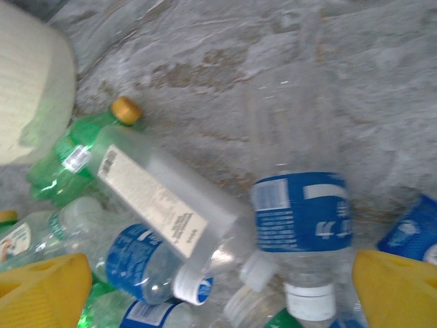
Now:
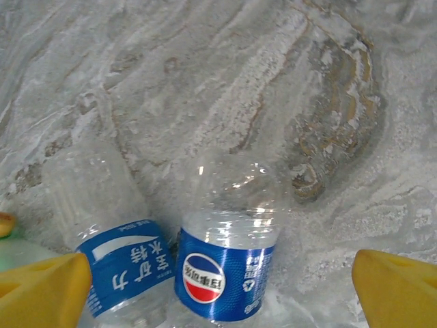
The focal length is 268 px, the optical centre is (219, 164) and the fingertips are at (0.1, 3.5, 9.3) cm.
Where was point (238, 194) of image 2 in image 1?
out of view
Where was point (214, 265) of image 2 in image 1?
out of view
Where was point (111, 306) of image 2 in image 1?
[307, 250]
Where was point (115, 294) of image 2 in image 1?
[315, 240]
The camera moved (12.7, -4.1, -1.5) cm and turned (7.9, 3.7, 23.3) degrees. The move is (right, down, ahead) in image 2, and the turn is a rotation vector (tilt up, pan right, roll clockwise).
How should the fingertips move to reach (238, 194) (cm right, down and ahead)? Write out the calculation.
In image 1: out of view, so can't triangulate
Estimated depth ≈ 14.8 cm
Right of the camera = (x - centre x) * depth / focal length = (238 - 219) * 14.8 / 268 = 1.0 cm
Down from the camera = (y - centre y) * depth / focal length = (194 - 164) * 14.8 / 268 = 1.7 cm
From the fingertips = (right, down, depth) - fingertips = (1.0, 1.7, 14.8) - (0.1, 3.5, 9.3) = (0.9, -1.8, 5.5) cm
Between the fingers? no
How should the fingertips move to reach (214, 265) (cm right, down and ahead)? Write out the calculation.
In image 1: out of view, so can't triangulate
Estimated depth ≈ 13.7 cm
Right of the camera = (x - centre x) * depth / focal length = (214 - 219) * 13.7 / 268 = -0.3 cm
Down from the camera = (y - centre y) * depth / focal length = (265 - 164) * 13.7 / 268 = 5.2 cm
From the fingertips = (right, down, depth) - fingertips = (-0.3, 5.2, 13.7) - (0.1, 3.5, 9.3) = (-0.4, 1.7, 4.4) cm
Between the fingers? no
